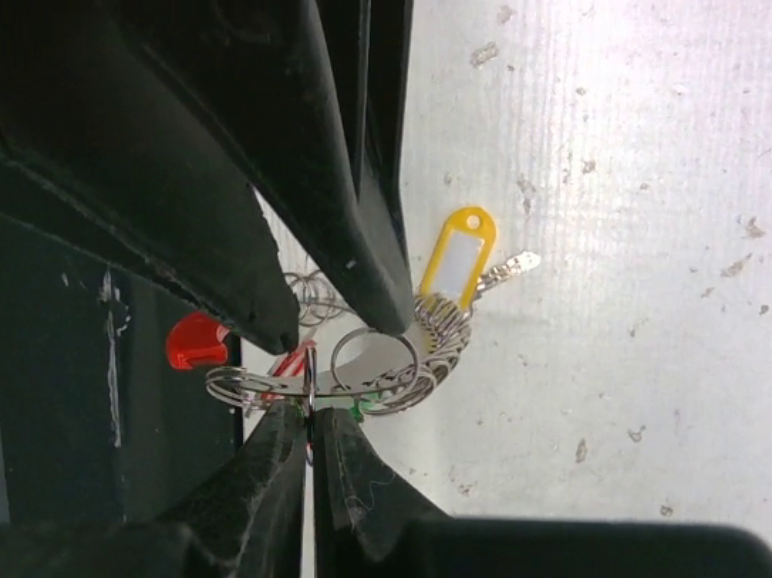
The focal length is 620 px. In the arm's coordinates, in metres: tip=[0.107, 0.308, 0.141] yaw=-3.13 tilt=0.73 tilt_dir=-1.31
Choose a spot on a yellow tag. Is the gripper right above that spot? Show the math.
Yellow tag: at (469, 227)
Spot straight below the gripper: (377, 331)
Offset right in the picture: about 0.039 m
Offset up in the picture: about 0.047 m
Picture right, in the arm's axes = (cos(yaw), sin(yaw)) = (cos(-3.13), sin(-3.13)) = (-1.000, -0.012)
Picture up, in the arm's axes = (-sin(yaw), cos(yaw)) = (0.012, -1.000)
Move = offset right * picture right + offset up * picture up = 0.039 * (-1.000, -0.012) + 0.047 * (0.012, -1.000) = (-0.038, -0.047) m
Goal = tip + move = (0.107, 0.308) + (-0.038, -0.047) = (0.069, 0.261) m
Distance to move = sqrt((-0.038)^2 + (-0.047)^2) = 0.060 m
Lined up (within 0.02 m)? 0.060 >= 0.02, so no
